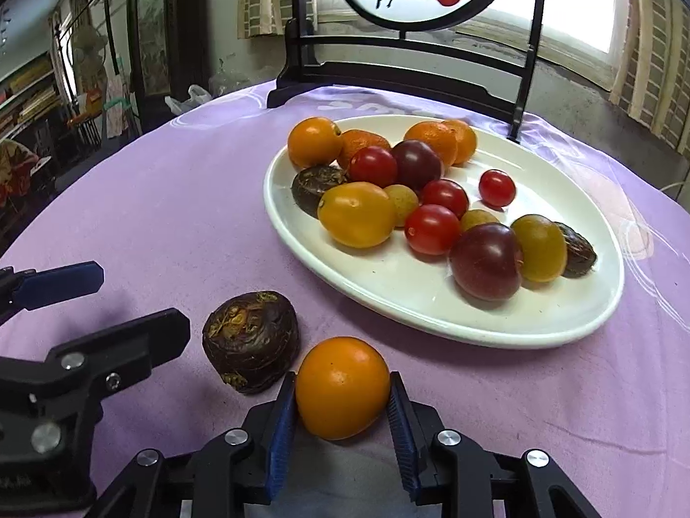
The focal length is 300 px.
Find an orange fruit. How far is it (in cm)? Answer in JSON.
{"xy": [343, 382], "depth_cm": 10.1}
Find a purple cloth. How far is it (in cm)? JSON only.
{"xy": [158, 243], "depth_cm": 18.9}
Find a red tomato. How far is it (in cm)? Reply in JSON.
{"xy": [433, 229], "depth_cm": 15.1}
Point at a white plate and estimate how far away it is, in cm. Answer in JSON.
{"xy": [414, 291], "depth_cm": 15.3}
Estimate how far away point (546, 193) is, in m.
0.210
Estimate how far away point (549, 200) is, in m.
0.207
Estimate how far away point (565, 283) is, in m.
0.158
